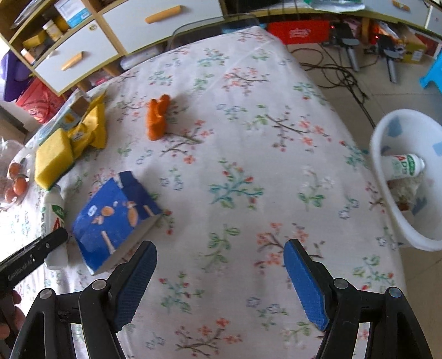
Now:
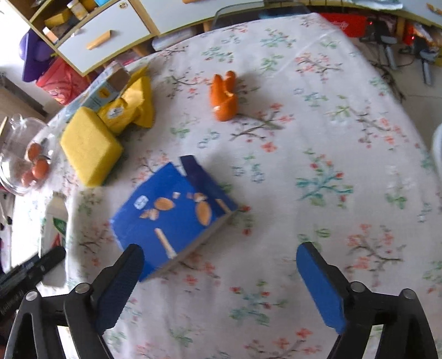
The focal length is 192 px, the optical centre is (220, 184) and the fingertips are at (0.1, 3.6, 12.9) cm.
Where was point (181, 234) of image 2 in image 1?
[118, 234]
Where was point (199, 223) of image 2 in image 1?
[130, 225]
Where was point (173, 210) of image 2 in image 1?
[113, 216]
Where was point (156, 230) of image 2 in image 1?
[102, 232]
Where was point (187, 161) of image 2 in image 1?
[125, 175]
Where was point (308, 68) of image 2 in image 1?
[234, 83]
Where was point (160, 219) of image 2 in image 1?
[104, 223]
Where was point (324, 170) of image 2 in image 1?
[235, 176]
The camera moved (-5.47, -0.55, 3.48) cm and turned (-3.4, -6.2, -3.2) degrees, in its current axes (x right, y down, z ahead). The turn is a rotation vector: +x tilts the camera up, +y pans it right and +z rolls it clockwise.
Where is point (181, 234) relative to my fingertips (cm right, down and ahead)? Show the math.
Same point in image 1: (118, 234)
Lens distortion: too large to triangulate
Depth by eye ≈ 13.8 cm
Right of the camera = (x − centre x) × depth ÷ focal length = (181 − 220) × 13.8 ÷ 192 = -2.8 cm
Down from the camera = (y − centre y) × depth ÷ focal length = (234 − 184) × 13.8 ÷ 192 = 3.6 cm
Offset = (right, down, depth) − fingertips = (-2.8, 3.6, 13.8) − (0.1, 3.6, 12.9) = (-2.9, 0.0, 0.9) cm
Would the fingertips close on that exact spot? maybe
